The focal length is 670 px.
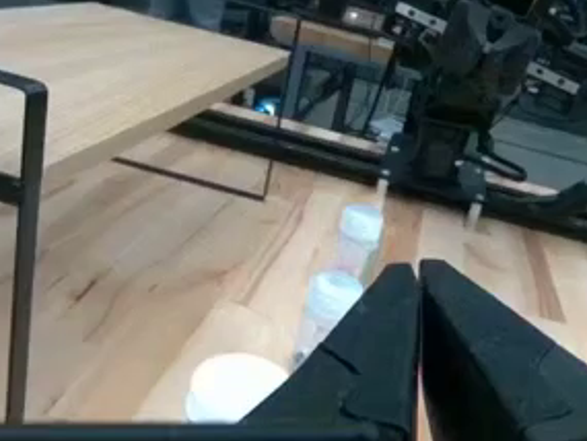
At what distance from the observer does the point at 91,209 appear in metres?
0.565

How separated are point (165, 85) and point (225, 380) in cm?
20.4

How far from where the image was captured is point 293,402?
6.4cm

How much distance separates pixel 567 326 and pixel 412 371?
51.8cm

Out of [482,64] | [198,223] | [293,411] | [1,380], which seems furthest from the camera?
[198,223]

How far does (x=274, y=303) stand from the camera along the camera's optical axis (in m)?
0.483

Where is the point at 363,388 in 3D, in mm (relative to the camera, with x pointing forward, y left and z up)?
(65, -7, -16)

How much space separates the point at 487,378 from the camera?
6.7 centimetres

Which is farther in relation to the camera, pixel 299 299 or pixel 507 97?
pixel 507 97

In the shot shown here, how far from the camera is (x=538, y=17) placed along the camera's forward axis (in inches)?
21.99

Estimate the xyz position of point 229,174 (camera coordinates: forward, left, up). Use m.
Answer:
(0.700, 0.064, 0.049)

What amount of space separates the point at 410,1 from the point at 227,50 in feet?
0.546

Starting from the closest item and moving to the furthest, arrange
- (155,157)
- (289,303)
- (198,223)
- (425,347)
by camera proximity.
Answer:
(425,347), (289,303), (198,223), (155,157)

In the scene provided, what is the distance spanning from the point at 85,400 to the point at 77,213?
0.745ft

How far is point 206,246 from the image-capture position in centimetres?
54.4

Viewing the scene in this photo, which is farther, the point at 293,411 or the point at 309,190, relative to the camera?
the point at 309,190

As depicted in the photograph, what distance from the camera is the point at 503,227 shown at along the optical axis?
0.719m

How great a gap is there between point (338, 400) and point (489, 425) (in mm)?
16

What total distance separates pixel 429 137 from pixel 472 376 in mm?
685

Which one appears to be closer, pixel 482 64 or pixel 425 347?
pixel 425 347

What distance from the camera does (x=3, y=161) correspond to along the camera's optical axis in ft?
0.813

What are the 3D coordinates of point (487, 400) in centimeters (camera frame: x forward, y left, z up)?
(6.7, -2.0, -1.8)

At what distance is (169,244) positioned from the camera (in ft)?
1.756
